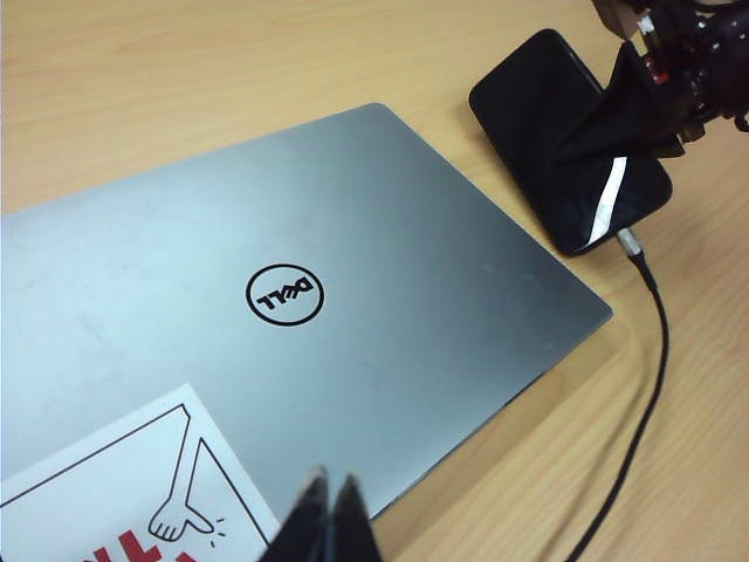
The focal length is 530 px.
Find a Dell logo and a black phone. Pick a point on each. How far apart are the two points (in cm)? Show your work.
Dell logo: at (284, 293), depth ≈ 27.9 cm
Black phone: at (531, 100), depth ≈ 40.0 cm
Offset across the image ≈ 21.6 cm
Depth offset = 40.0 - 27.9 = 12.1 cm
Total distance = √(offset across the image² + depth offset²) = √(21.6² + 12.1²) = 24.8 cm
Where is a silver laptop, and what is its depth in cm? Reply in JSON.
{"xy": [346, 303], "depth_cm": 28.3}
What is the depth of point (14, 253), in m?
0.259
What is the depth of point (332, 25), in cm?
50.1
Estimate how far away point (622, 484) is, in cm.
27.2
